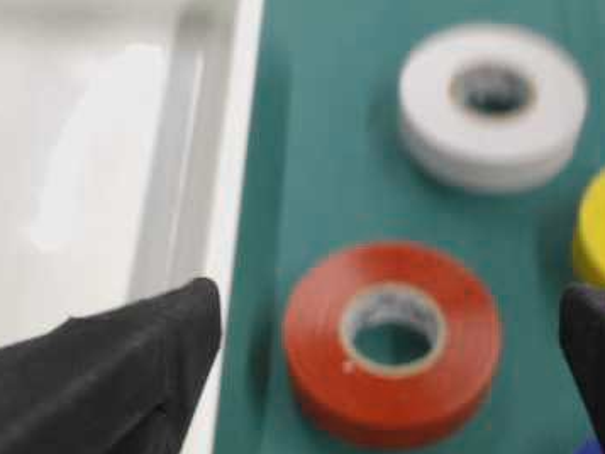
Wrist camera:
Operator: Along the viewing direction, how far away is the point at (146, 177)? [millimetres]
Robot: 434
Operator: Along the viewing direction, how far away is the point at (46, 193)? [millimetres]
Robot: 428
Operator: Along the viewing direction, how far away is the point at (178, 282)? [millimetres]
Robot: 395
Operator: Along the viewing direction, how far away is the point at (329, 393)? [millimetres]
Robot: 353
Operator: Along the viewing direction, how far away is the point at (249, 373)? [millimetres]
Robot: 379
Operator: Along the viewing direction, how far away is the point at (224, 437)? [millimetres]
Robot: 363
